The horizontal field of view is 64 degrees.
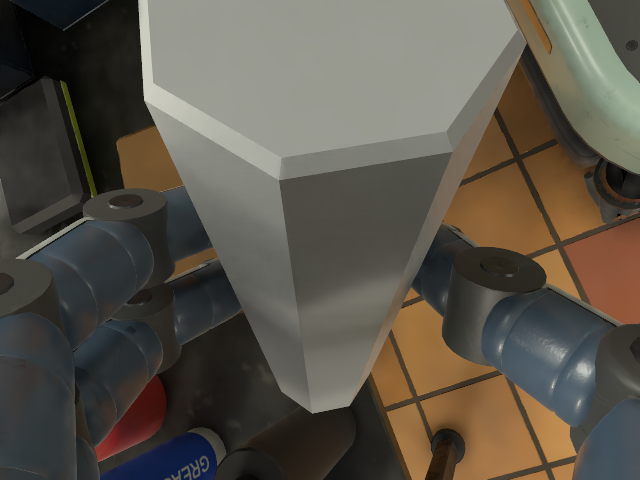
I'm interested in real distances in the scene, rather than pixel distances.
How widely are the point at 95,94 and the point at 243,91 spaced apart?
1.908 ft

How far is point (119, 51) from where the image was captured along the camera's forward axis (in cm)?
55.3

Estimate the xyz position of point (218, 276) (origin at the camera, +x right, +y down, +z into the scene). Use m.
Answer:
(-0.025, 0.009, 0.124)

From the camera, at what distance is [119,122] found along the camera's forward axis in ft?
1.79

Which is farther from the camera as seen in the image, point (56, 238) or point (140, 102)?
point (140, 102)

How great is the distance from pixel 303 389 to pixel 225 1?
139 mm

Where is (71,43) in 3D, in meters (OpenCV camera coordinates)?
(-0.281, -0.222, 0.576)

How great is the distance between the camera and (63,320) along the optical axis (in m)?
0.08

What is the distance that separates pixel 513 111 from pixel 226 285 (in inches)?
25.46

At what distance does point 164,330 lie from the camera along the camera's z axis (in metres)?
0.11

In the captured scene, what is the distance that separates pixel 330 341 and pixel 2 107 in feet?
1.94

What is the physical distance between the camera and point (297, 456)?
326mm

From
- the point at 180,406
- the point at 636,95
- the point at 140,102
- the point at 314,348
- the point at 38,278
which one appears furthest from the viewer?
the point at 140,102

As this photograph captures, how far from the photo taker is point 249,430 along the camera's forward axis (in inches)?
18.66

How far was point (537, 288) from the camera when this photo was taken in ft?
0.32

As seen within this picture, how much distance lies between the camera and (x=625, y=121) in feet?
1.35

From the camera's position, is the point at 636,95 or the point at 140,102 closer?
the point at 636,95

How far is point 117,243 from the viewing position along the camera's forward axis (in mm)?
91

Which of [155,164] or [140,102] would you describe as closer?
[155,164]

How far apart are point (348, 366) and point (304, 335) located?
0.143ft

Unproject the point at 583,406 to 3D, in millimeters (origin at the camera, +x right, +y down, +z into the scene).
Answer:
(43, 27, 83)

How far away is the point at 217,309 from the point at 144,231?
0.102 ft

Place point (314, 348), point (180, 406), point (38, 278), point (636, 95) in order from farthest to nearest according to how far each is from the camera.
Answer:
point (180, 406) → point (636, 95) → point (314, 348) → point (38, 278)
